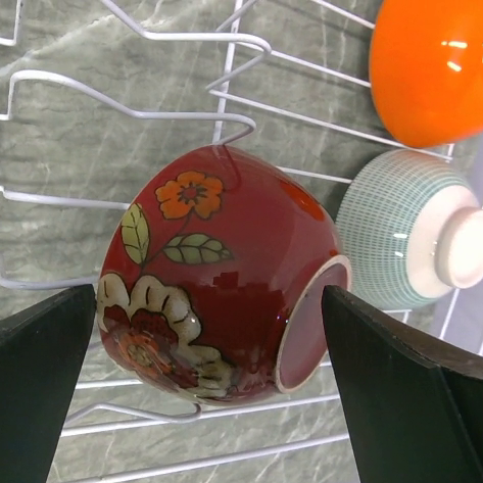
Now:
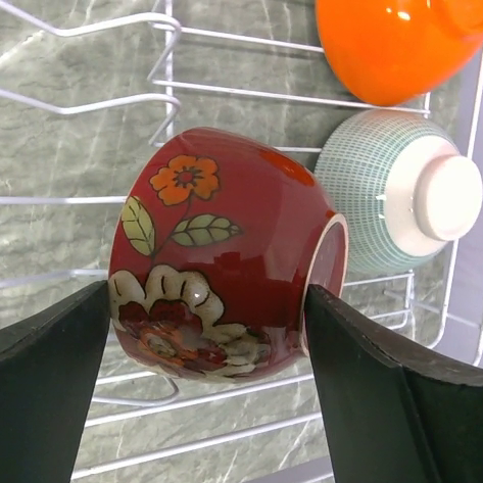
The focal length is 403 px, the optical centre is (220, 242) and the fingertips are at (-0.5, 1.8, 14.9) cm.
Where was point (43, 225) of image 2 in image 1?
[75, 214]
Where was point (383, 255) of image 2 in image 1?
[396, 292]
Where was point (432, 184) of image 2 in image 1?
[456, 232]
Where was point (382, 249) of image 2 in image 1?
[396, 287]
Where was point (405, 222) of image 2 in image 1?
[424, 264]
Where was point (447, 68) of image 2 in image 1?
[482, 123]
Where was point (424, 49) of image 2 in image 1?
[468, 102]
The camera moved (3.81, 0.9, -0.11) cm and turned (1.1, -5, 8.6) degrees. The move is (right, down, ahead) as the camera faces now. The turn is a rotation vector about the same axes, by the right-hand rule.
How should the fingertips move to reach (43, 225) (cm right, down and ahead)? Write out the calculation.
In image 1: (75, 214)
Lens distortion: small
Corrected for the turn = (75, 214) rotated by (-1.1, 5, -8.6) degrees = (112, 241)
Parallax in x = 112 - 43 = 69 px
Pixels from centre = 112 - 220 = -108 px
Depth = (focal length · move right - pixels from centre · move ahead) / parallax = (403 · 3.81 - (-108) · (-0.11)) / 69 = (1535.43 - 11.88) / 69 = 1523.55 / 69 = 22.1 cm
Right of the camera = (x - centre x) · depth / focal length = (43 - 220) · 22.1 / 403 = -9.7 cm
Down from the camera = (y - centre y) · depth / focal length = (225 - 242) · 22.1 / 403 = -0.9 cm
Offset = (right, down, depth) - fingertips = (-9.7, -0.9, 22.1) - (-0.5, 1.8, 14.9) = (-9.2, -2.7, 7.2) cm
Between the fingers? no
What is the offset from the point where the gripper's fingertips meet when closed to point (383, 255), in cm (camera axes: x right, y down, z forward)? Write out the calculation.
In image 1: (396, 292)
Lens distortion: small
Corrected for the turn = (396, 292) rotated by (-1.1, 5, -8.6) degrees = (446, 271)
Parallax in x = 446 - 383 = 63 px
Pixels from centre = 446 - 220 = 226 px
Depth = (focal length · move right - pixels from centre · move ahead) / parallax = (403 · 3.81 - 226 · (-0.11)) / 63 = (1535.43 - (-24.86)) / 63 = 1560.29 / 63 = 24.8 cm
Right of the camera = (x - centre x) · depth / focal length = (383 - 220) · 24.8 / 403 = 10.0 cm
Down from the camera = (y - centre y) · depth / focal length = (255 - 242) · 24.8 / 403 = 0.8 cm
Offset = (right, down, depth) - fingertips = (10.0, 0.8, 24.8) - (-0.5, 1.8, 14.9) = (10.5, -1.0, 9.9) cm
Between the fingers? no
